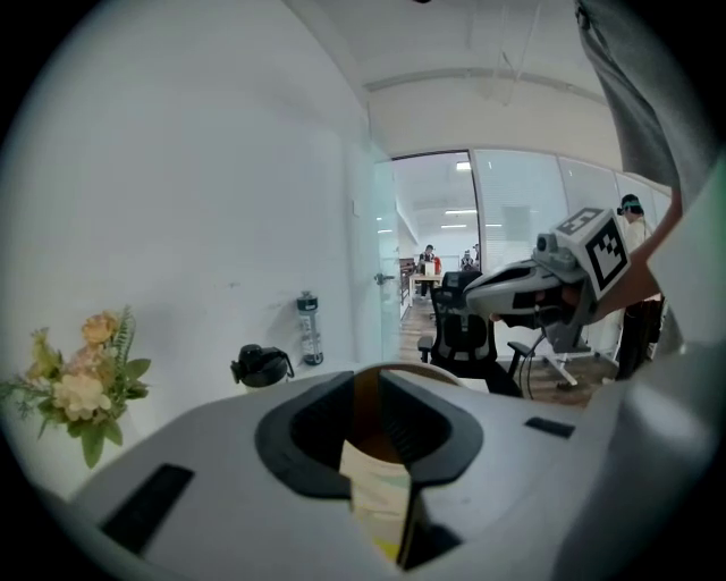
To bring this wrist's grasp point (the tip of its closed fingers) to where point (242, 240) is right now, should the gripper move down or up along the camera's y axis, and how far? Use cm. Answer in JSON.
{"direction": "up", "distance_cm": 17.7}

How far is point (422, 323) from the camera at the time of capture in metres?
3.070

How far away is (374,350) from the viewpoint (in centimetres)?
125.8

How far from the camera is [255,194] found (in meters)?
0.391

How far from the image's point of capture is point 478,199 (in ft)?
4.699

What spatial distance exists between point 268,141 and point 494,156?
2.067 metres

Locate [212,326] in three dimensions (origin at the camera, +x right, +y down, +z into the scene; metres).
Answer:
(-0.337, 0.084, 0.302)

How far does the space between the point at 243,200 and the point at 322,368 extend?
566 mm

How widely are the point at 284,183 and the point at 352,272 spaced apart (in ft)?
1.857

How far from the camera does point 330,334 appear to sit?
0.746 metres

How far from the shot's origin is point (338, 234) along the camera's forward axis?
0.804 metres

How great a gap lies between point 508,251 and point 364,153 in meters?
1.610

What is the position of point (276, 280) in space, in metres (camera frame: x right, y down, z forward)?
(-0.262, -0.024, 0.477)

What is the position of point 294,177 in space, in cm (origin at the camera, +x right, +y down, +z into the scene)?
(-24.6, -39.4, 51.8)

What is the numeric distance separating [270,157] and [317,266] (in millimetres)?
416

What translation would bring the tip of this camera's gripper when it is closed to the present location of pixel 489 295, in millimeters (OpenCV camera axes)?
(128, -46, 51)

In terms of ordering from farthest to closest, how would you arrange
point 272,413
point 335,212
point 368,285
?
point 368,285 → point 335,212 → point 272,413

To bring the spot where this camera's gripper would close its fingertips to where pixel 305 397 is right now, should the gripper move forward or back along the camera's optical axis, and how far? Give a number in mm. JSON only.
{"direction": "back", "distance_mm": 37}

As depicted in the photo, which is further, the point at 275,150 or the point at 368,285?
the point at 368,285

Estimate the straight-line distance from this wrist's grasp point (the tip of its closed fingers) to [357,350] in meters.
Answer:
0.954

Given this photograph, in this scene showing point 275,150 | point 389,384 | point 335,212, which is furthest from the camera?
point 335,212

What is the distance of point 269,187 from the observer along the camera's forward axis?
0.430 m

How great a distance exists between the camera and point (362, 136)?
3.443 feet

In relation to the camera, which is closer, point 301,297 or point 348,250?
point 301,297

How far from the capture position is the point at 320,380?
0.093 metres

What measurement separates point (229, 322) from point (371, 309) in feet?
3.081
